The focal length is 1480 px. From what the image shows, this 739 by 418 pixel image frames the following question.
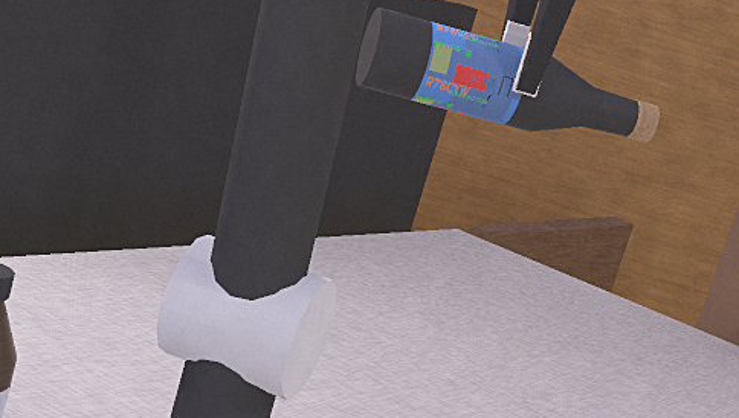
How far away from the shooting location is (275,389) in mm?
679

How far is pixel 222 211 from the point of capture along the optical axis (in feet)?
2.207

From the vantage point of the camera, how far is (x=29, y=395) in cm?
102.3

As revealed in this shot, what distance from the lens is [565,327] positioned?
1.655m

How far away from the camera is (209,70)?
5.197 ft

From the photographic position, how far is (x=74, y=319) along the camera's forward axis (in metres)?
1.205

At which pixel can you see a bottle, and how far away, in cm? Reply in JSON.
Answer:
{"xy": [487, 80], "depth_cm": 109.5}

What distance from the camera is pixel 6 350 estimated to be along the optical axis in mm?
779

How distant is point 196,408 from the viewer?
2.262 ft
